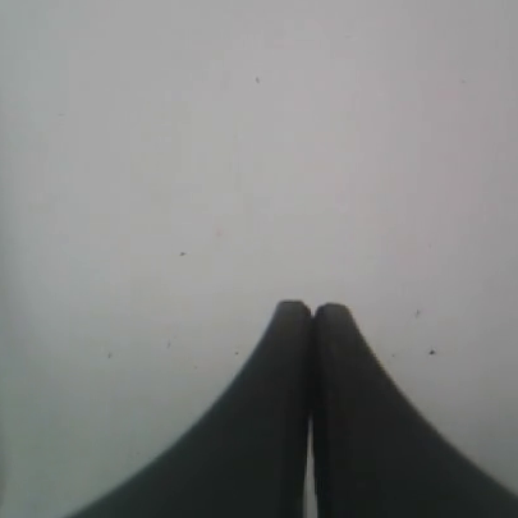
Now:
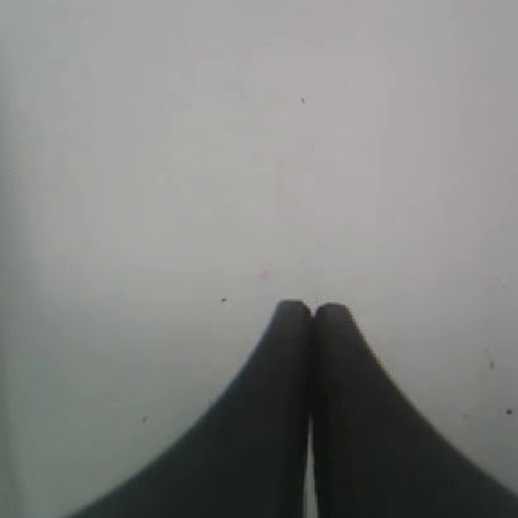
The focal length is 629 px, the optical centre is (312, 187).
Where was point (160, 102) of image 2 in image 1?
[125, 79]
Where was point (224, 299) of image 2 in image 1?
[182, 254]
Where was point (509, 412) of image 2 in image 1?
[430, 352]
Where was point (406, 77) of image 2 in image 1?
[347, 61]
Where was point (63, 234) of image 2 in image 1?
[36, 194]
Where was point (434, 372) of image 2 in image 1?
[366, 318]
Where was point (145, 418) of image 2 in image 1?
[110, 355]
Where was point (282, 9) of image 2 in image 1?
out of view
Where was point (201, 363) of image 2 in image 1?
[161, 309]
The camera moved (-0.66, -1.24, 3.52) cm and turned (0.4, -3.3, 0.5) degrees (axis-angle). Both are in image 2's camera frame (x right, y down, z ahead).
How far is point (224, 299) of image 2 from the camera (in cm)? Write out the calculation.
In image 1: (182, 254)
Lens distortion: small
With the camera's turn undone = (182, 254) rotated by (-0.4, 3.3, -0.5) degrees = (220, 259)
Parallax in y = 259 - 299 = -40 px
Pixels from centre = 259 - 187 = 72 px
Depth = (focal length * move down - pixels from centre * move ahead) / parallax = (629 * (-1.24) - 72 * 3.52) / (-40) = (-779.96 - 253.44) / (-40) = -1033.4 / (-40) = 25.8 cm
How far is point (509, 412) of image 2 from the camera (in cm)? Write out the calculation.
In image 1: (430, 352)
Lens distortion: small
With the camera's turn undone = (430, 352) rotated by (-0.4, 3.3, -0.5) degrees = (470, 358)
Parallax in y = 358 - 412 = -54 px
Pixels from centre = 358 - 187 = 171 px
Depth = (focal length * move down - pixels from centre * move ahead) / parallax = (629 * (-1.24) - 171 * 3.52) / (-54) = (-779.96 - 601.92) / (-54) = -1381.88 / (-54) = 25.6 cm
